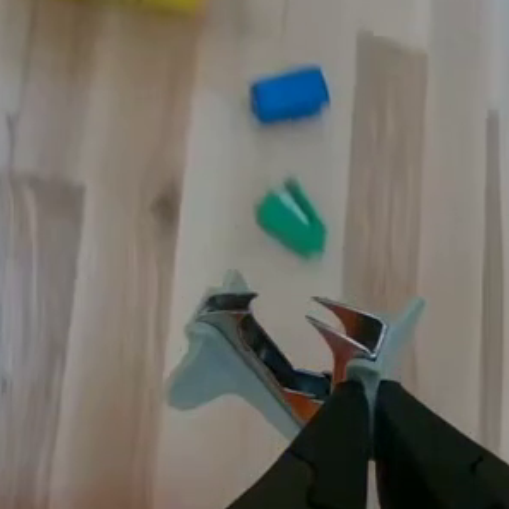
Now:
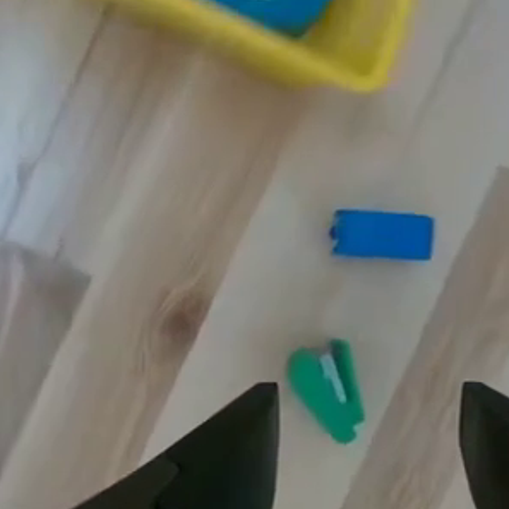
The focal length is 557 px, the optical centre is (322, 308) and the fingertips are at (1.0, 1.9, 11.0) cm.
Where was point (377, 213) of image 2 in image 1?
[279, 78]
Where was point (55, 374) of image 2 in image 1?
[83, 265]
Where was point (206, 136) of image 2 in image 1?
[136, 63]
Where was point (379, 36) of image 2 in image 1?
out of view
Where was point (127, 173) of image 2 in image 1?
[87, 104]
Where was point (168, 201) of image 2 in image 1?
[124, 117]
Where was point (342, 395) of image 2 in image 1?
[305, 220]
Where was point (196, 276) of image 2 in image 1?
[164, 167]
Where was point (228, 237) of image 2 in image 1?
[178, 132]
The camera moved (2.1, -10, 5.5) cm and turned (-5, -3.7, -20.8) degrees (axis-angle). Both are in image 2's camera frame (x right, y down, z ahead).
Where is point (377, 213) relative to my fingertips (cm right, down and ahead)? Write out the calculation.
Same point in image 1: (279, 78)
Lens distortion: small
Corrected for the turn = (279, 78) rotated by (5, 3.7, 20.8) degrees = (410, 26)
Shift in y = 26 - 213 = -187 px
Pixels from centre = 26 - 308 = -282 px
Depth = (focal length * move down - pixels from centre * move ahead) / shift = (557 * (-10) - (-282) * 5.5) / (-187) = (-5570 - (-1551)) / (-187) = -4019 / (-187) = 21.5 cm
Right of the camera = (x - centre x) * depth / focal length = (377 - 322) * 21.5 / 557 = 2.1 cm
Down from the camera = (y - centre y) * depth / focal length = (213 - 308) * 21.5 / 557 = -3.7 cm
From the fingertips = (right, down, depth) - fingertips = (2.1, -3.7, 21.5) - (1.0, 1.9, 11.0) = (1.1, -5.6, 10.5) cm
If I closed now, would that point be between the fingertips? no
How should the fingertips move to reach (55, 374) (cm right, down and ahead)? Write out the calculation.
Same point in image 1: (83, 265)
Lens distortion: small
Corrected for the turn = (83, 265) rotated by (5, 3.7, 20.8) degrees = (159, 143)
Shift in y = 143 - 374 = -231 px
Pixels from centre = 143 - 308 = -165 px
Depth = (focal length * move down - pixels from centre * move ahead) / shift = (557 * (-10) - (-165) * 5.5) / (-231) = (-5570 - (-907.5)) / (-231) = -4662.5 / (-231) = 20.2 cm
Right of the camera = (x - centre x) * depth / focal length = (55 - 322) * 20.2 / 557 = -9.7 cm
Down from the camera = (y - centre y) * depth / focal length = (374 - 308) * 20.2 / 557 = 2.4 cm
From the fingertips = (right, down, depth) - fingertips = (-9.7, 2.4, 20.2) - (1.0, 1.9, 11.0) = (-10.7, 0.5, 9.2) cm
If I closed now, would that point be between the fingertips? no
